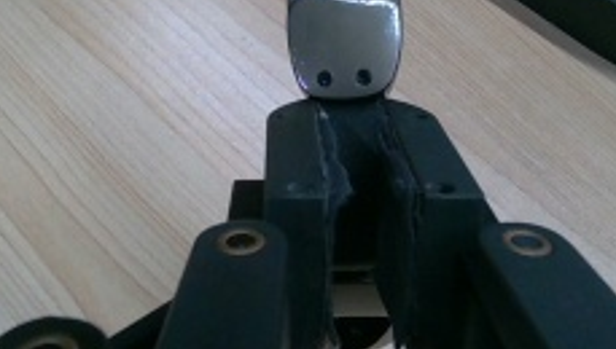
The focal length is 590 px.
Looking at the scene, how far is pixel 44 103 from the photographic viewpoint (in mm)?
231

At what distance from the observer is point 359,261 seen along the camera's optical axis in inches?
3.75

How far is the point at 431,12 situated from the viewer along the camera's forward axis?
0.249 m

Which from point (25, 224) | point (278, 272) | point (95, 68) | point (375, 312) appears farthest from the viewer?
point (95, 68)

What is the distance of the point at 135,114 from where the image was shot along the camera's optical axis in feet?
0.756

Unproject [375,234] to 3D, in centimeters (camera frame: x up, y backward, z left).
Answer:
(-0.9, -9.5, -1.1)

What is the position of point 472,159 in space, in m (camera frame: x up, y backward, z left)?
(0.006, -0.228, -0.063)

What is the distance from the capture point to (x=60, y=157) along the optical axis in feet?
0.735

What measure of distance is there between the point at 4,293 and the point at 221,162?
0.292ft

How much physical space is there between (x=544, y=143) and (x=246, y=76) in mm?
122

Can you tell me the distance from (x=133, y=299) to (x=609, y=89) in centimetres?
20.3

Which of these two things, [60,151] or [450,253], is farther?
[60,151]

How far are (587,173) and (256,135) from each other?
129 millimetres

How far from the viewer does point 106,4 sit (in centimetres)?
24.6

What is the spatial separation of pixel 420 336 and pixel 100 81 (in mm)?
192

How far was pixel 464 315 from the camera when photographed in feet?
0.265

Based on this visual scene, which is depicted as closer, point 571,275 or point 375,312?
point 571,275

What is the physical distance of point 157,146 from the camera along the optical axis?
22.6 centimetres

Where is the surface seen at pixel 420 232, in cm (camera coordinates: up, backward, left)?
(-0.7, -7.8, -1.5)

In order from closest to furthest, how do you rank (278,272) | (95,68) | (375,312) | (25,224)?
(278,272) → (375,312) → (25,224) → (95,68)

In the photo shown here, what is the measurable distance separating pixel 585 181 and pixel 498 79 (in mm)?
52

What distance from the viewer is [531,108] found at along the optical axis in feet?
0.772

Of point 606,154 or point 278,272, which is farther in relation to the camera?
point 606,154
